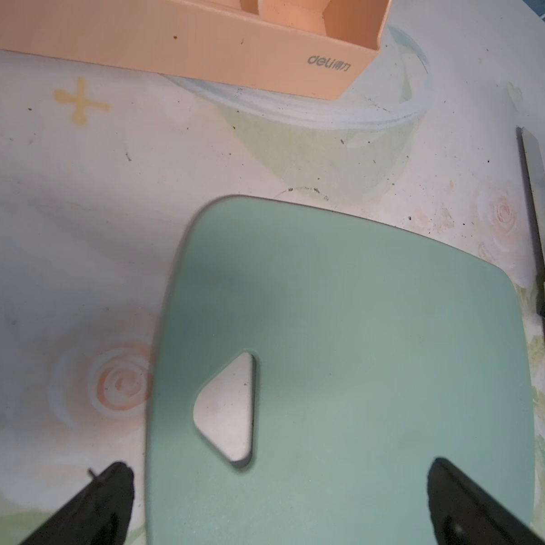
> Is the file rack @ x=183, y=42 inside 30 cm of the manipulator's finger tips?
Yes
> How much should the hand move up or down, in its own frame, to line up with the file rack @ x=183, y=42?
Up: 12.0 cm
